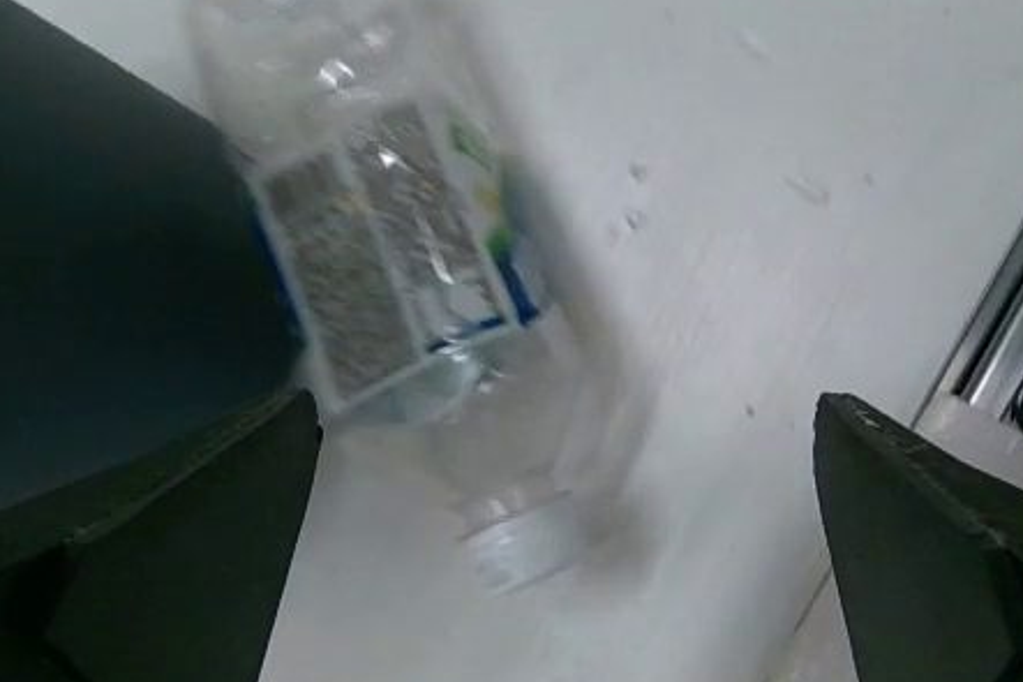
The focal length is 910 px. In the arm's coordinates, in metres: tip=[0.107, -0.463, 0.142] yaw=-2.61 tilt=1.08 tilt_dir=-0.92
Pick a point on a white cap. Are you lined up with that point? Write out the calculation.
White cap: pixel (525, 546)
Going straight down, the gripper lands at: (666, 442)
Offset right in the picture ≈ -0.031 m
Offset up in the picture ≈ -0.028 m
Picture right, in the arm's axes = (cos(yaw), sin(yaw)) = (cos(-2.61), sin(-2.61)) = (-0.862, -0.507)
Picture up, in the arm's axes = (-sin(yaw), cos(yaw)) = (0.507, -0.862)
Move = offset right * picture right + offset up * picture up = -0.031 * (-0.862, -0.507) + (-0.028) * (0.507, -0.862) = (0.013, 0.040) m
Target = tip + move = (0.107, -0.463) + (0.013, 0.040) = (0.120, -0.423) m
Distance to move = sqrt(0.013^2 + 0.040^2) = 0.042 m
Lined up (within 0.02 m)? 0.042 >= 0.02, so no
